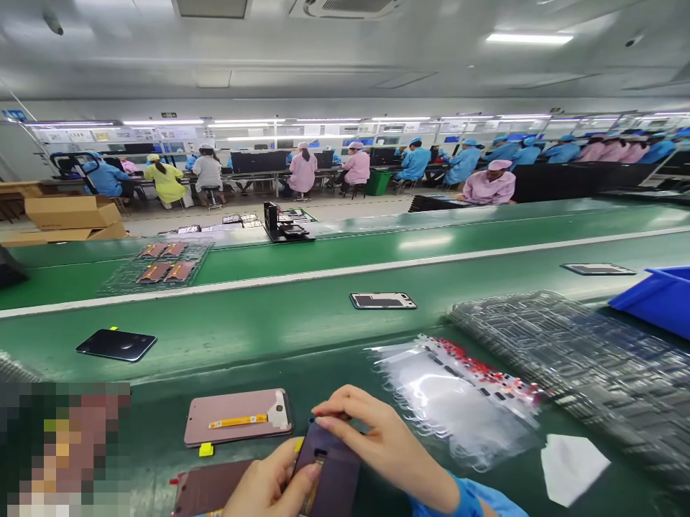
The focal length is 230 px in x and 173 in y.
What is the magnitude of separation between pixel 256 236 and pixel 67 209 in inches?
70.41

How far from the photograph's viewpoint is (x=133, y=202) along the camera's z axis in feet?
11.80

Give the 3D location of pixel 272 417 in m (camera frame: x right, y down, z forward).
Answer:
(-0.110, 0.332, 0.334)

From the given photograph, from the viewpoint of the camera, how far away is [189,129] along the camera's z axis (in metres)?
3.00

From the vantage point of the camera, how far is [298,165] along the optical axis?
385.8 cm

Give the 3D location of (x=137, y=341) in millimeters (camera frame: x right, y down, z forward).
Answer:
(-458, 256, 393)

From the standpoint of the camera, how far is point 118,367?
33.8 cm

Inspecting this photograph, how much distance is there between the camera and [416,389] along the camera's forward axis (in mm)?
452

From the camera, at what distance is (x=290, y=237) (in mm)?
1028

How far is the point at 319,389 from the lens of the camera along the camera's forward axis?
40.6 cm

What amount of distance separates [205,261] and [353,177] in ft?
15.29

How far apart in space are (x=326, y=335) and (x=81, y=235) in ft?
6.99

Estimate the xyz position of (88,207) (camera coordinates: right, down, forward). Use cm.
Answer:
(-200.8, -56.7, 127.9)

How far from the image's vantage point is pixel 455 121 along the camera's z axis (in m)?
5.37

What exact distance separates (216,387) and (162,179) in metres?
4.24

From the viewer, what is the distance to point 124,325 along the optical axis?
0.42m

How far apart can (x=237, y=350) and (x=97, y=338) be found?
13.53 inches

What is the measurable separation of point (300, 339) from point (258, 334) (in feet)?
0.33
